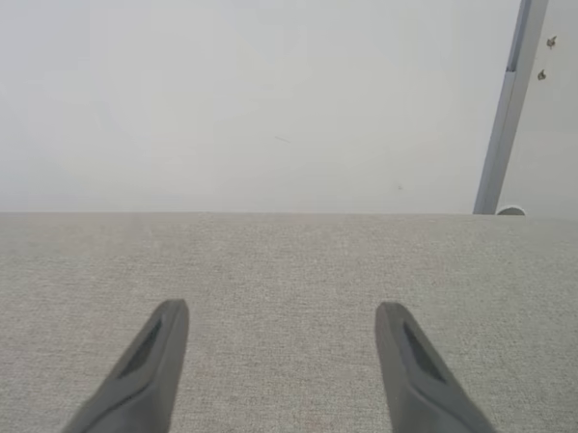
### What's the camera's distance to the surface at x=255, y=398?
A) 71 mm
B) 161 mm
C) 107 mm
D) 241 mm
D)

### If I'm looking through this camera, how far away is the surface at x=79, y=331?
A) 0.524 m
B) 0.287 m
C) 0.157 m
B)

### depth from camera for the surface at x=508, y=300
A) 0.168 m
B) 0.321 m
B)

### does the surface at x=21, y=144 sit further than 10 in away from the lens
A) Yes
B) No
A)

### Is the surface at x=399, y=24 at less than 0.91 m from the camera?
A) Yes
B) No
A)

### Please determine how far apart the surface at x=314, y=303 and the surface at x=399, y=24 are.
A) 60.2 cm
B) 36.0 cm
B)

